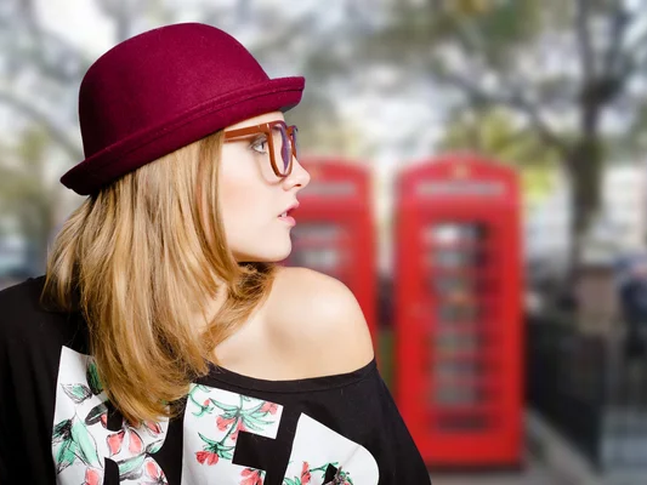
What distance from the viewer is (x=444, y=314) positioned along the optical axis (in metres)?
4.61

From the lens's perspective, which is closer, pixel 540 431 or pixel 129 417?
pixel 129 417

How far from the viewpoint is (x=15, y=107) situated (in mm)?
5798

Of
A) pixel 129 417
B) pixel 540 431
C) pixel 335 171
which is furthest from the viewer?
pixel 540 431

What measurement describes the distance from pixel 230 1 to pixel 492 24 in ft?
5.79

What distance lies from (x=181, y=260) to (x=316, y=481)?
0.25m

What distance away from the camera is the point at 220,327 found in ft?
2.93

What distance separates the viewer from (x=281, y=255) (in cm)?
92

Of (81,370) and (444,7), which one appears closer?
(81,370)

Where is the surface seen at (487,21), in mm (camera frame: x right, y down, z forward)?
(1106, -1496, 5977)

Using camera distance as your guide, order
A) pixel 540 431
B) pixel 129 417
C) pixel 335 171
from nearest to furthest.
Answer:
pixel 129 417 < pixel 335 171 < pixel 540 431

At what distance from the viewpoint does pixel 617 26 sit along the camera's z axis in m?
5.99

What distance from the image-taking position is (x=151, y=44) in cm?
88

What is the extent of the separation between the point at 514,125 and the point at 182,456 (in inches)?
211

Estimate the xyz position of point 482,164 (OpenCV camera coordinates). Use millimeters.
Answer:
(816, -402, 4542)

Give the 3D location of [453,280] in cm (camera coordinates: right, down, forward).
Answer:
(67, 20, 455)

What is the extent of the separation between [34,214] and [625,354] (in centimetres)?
388

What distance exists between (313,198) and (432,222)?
62 cm

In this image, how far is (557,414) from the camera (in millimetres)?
5372

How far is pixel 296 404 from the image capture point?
34.1 inches

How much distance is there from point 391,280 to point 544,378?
45.4 inches

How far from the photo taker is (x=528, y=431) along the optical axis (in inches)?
212
